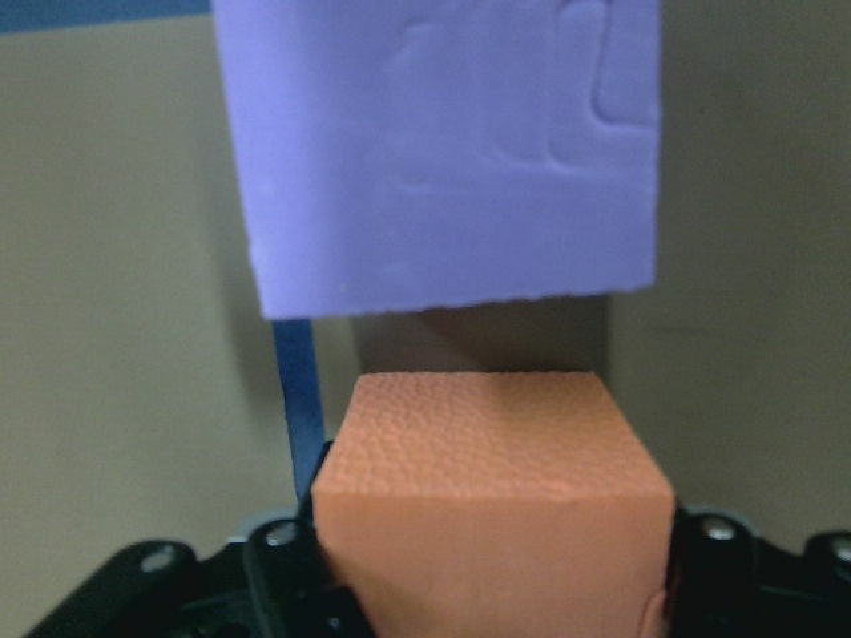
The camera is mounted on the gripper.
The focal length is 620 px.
Work out how far the gripper fingertips are from the orange block. Answer in centimetres. Reply in plain English.
=> 5.7 cm in a straight line.
